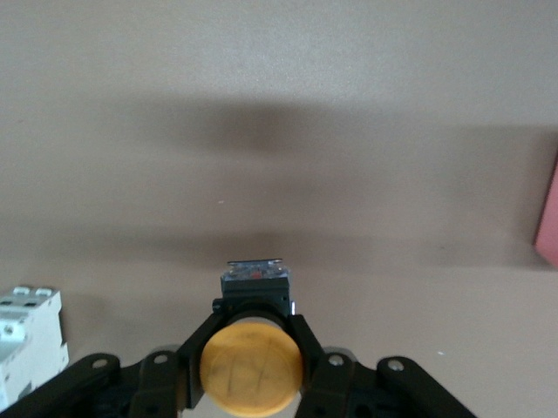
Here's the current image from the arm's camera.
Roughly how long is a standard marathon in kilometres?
About 42 kilometres
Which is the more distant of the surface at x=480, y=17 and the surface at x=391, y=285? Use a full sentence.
Of the surface at x=480, y=17 and the surface at x=391, y=285, the more remote from the camera is the surface at x=391, y=285.
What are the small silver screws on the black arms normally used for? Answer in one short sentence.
Screws are normally used to fasten parts together.
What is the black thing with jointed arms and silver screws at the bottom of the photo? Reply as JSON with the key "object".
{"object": "robot gripper"}
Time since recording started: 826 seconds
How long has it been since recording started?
826 seconds
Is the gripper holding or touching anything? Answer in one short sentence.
The gripper has a round, yellow-orange object between its black arms.
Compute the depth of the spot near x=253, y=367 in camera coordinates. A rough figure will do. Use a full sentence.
The distance from the camera to the spot near x=253, y=367 is 12 cm.
